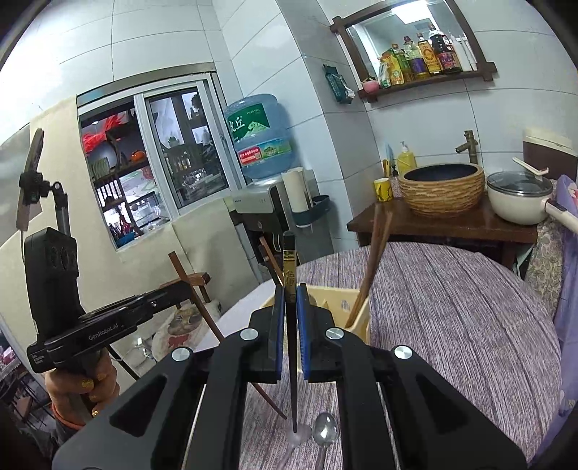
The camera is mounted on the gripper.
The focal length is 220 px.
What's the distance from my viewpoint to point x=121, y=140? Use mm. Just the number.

878

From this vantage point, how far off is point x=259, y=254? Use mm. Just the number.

1183

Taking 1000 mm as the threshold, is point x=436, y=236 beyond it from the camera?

no

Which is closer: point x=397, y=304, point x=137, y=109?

point x=397, y=304

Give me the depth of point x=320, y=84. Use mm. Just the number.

819

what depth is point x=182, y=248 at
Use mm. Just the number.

977

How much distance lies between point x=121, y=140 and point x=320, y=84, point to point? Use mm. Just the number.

1064

